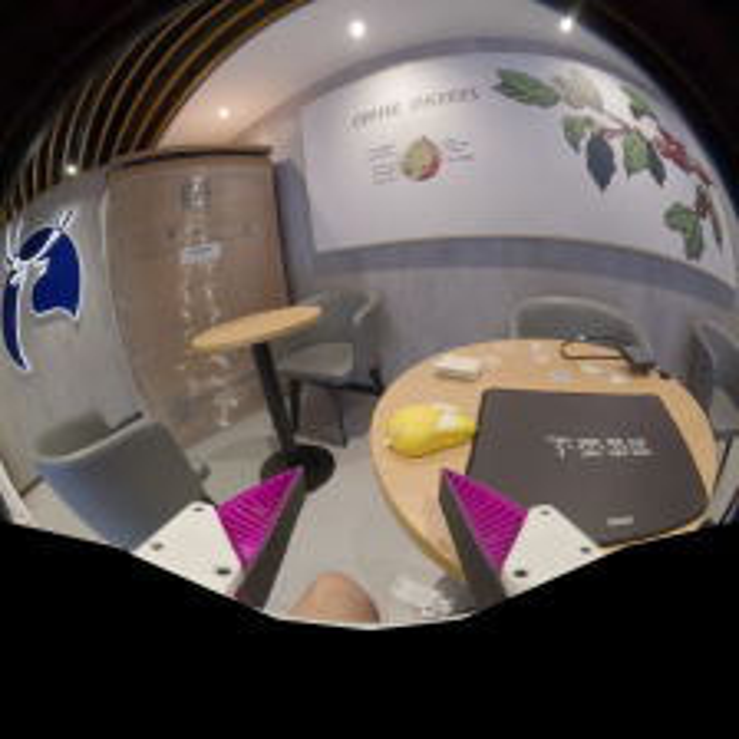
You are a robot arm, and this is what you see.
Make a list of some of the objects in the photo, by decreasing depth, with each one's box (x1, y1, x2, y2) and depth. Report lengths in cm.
gray chair: [271, 290, 383, 445], 176.5 cm
large cardboard box: [106, 148, 287, 445], 137.0 cm
gray chair: [511, 297, 650, 350], 102.3 cm
small round wooden table: [191, 307, 337, 492], 93.4 cm
small white box: [435, 356, 482, 383], 42.8 cm
yellow plastic bag: [386, 402, 475, 455], 27.7 cm
small round wooden table: [370, 340, 716, 581], 24.2 cm

